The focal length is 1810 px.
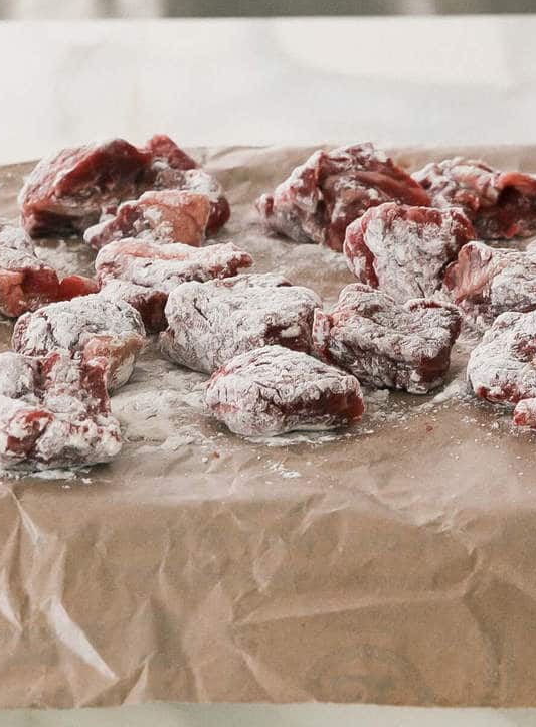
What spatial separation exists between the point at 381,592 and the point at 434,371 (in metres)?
0.14

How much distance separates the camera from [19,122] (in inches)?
47.9

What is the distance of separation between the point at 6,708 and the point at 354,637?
0.46ft

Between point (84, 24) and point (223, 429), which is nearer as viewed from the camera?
point (223, 429)

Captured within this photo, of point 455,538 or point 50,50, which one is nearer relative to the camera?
point 455,538

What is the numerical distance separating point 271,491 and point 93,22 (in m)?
0.73

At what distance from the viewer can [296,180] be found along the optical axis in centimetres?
97

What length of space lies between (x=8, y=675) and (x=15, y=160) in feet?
1.65

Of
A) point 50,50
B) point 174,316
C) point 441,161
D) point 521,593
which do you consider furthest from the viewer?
point 50,50

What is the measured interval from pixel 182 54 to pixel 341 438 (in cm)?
61

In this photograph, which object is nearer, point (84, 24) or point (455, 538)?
point (455, 538)

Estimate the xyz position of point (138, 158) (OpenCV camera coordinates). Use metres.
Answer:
(-0.07, -0.12, 1.02)

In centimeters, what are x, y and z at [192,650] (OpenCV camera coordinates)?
(-3, 11, 71)

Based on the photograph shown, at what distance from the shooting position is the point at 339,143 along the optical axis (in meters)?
1.15

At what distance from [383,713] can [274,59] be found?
26.9 inches

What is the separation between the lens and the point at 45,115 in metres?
1.23

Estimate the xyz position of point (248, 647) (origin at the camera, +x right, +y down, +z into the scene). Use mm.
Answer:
(-7, 110, 713)

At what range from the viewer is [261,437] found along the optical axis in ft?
2.55

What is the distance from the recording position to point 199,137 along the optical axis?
118 centimetres

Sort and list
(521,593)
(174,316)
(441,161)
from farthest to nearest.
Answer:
(441,161) → (174,316) → (521,593)

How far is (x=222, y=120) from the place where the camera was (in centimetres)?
121

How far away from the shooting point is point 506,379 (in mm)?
785

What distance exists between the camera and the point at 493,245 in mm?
973
